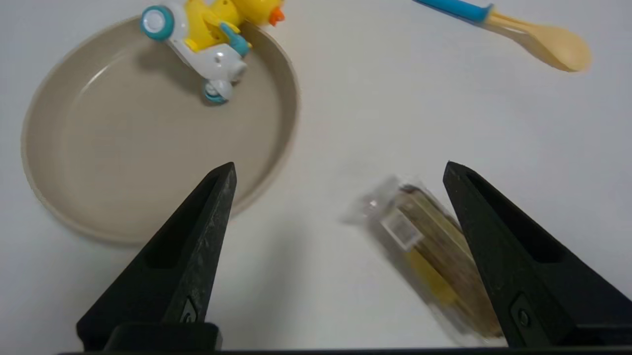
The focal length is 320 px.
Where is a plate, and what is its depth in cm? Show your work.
Position in the image: (99, 162)
Endpoints: (25, 116), (290, 147)
Apparent size = sqrt((290 - 25)**2 + (147 - 116)**2) = 267 px
True size ~ 22.0 cm
Depth = focal length * true size / apparent size = 320 * 22.0 / 267 = 26.4 cm
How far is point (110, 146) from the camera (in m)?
0.28
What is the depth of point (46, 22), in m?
0.35
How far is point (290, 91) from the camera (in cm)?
27.4
